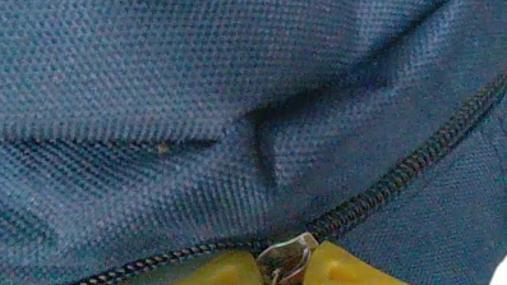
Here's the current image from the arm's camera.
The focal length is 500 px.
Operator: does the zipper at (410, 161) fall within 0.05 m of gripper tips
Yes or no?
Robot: Yes.
